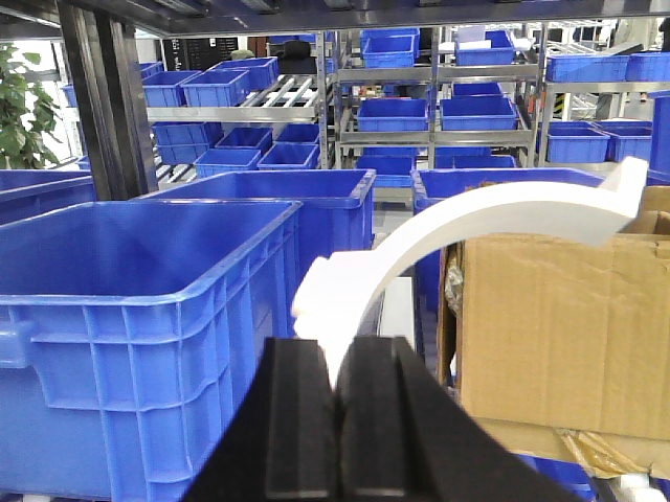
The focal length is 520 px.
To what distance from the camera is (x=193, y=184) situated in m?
0.97

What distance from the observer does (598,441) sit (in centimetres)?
41.8

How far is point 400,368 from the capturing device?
0.10 meters

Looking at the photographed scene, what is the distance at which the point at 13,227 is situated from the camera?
0.58 m

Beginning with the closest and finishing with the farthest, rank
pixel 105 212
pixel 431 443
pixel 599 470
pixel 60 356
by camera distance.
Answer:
1. pixel 431 443
2. pixel 60 356
3. pixel 599 470
4. pixel 105 212

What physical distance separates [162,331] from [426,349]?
0.40 m

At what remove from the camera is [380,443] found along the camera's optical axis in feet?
0.27

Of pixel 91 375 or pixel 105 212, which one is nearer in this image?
pixel 91 375

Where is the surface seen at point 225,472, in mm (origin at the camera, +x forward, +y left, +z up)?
(73, 16, -33)

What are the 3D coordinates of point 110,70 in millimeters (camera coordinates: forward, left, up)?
(964, 430, 309)

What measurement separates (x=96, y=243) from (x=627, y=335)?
2.131 feet

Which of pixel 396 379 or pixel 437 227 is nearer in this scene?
pixel 396 379

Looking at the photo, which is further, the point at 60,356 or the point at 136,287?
the point at 136,287

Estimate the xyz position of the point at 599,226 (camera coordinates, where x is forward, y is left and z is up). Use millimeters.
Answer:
(159, -77, 3)

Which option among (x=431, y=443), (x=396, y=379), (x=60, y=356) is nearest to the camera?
(x=431, y=443)

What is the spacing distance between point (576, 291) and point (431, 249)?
0.29 m

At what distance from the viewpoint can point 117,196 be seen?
101.5 cm

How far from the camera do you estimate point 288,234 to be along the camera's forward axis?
63.3 centimetres

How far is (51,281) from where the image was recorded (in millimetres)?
637

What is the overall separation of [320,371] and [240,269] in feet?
1.18

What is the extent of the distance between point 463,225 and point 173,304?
235 millimetres

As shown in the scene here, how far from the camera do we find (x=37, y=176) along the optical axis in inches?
46.59

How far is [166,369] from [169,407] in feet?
0.09
